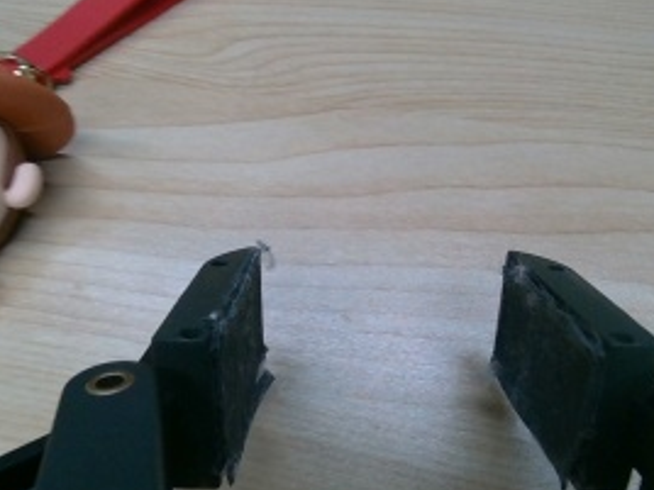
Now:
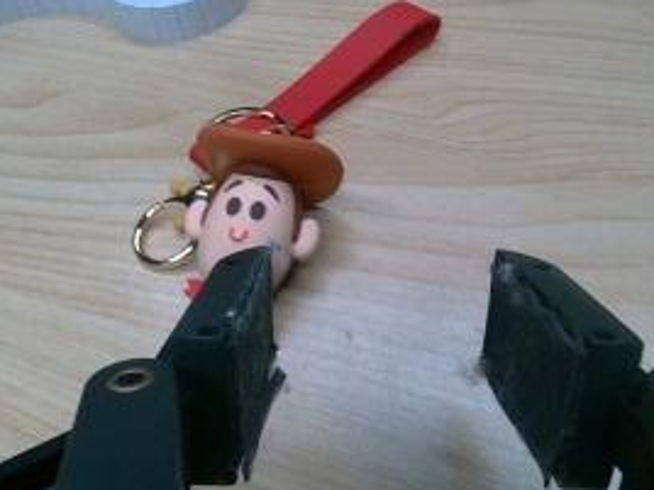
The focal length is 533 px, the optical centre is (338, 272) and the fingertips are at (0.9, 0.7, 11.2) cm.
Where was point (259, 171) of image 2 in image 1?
out of view
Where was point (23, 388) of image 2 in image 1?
out of view
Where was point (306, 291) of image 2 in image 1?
[38, 243]
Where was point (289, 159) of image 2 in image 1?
out of view
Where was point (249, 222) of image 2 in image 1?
out of view
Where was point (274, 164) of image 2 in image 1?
out of view
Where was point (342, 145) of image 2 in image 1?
[103, 88]
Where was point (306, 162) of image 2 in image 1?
[15, 99]
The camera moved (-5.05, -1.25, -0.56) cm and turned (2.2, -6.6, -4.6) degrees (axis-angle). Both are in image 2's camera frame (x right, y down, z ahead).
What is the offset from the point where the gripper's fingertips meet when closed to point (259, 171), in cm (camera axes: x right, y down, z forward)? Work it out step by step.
Match in image 1: out of view, so can't triangulate
Estimated depth ≈ 13.8 cm
Right of the camera = (x - centre x) · depth / focal length = (259 - 338) · 13.8 / 533 = -2.0 cm
Down from the camera = (y - centre y) · depth / focal length = (171 - 272) · 13.8 / 533 = -2.6 cm
From the fingertips = (right, down, depth) - fingertips = (-2.0, -2.6, 13.8) - (0.9, 0.7, 11.2) = (-2.9, -3.3, 2.6) cm
If I closed now, would that point be between the fingertips? no
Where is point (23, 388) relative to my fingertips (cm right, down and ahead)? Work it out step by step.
Match in image 1: out of view, so can't triangulate
Estimated depth ≈ 13.6 cm
Right of the camera = (x - centre x) · depth / focal length = (23 - 338) · 13.6 / 533 = -8.0 cm
Down from the camera = (y - centre y) · depth / focal length = (388 - 272) · 13.6 / 533 = 3.0 cm
From the fingertips = (right, down, depth) - fingertips = (-8.0, 3.0, 13.6) - (0.9, 0.7, 11.2) = (-8.9, 2.3, 2.4) cm
If I closed now, would that point be between the fingertips? no
